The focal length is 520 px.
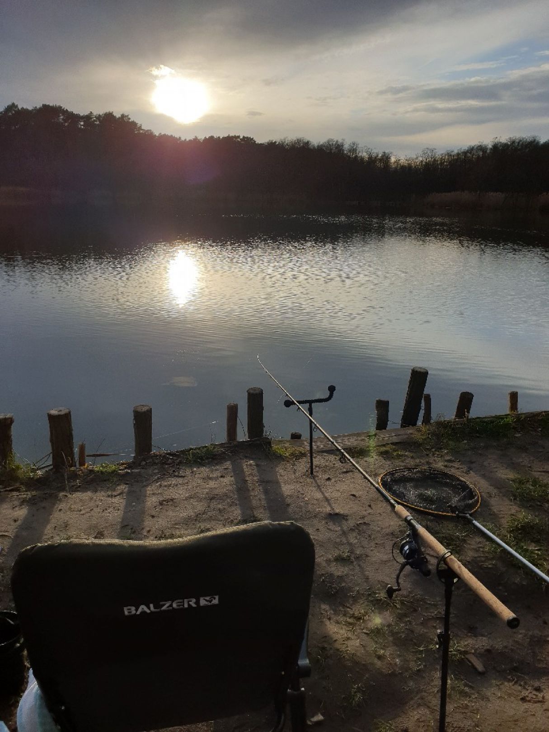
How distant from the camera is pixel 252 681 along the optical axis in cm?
196

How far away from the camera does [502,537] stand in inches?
190

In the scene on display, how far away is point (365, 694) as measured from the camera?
3.25 metres

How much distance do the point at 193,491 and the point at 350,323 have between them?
41.4 feet

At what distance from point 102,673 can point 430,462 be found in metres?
5.35

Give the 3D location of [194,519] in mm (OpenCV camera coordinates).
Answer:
(-790, 1512, 5070)

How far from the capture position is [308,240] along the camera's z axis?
38969mm

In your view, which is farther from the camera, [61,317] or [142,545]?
[61,317]

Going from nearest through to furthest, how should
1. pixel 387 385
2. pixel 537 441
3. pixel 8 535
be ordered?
1. pixel 8 535
2. pixel 537 441
3. pixel 387 385

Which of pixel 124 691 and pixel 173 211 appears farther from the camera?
pixel 173 211

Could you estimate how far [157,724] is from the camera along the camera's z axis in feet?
6.40

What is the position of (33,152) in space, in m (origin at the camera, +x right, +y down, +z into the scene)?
(-35.91, -31.90, 76.94)

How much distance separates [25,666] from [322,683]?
198 centimetres

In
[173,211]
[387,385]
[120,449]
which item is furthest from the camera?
[173,211]

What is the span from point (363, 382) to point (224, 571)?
11091mm

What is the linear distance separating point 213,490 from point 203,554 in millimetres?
4067

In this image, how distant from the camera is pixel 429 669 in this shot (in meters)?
3.44

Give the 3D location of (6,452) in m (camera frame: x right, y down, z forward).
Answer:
(-3.29, 1.07, 6.34)

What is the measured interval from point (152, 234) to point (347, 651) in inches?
1621

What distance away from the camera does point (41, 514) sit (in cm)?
514

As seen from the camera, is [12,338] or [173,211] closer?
[12,338]

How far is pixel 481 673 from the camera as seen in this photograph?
3418mm

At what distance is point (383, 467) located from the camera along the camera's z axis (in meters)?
6.30
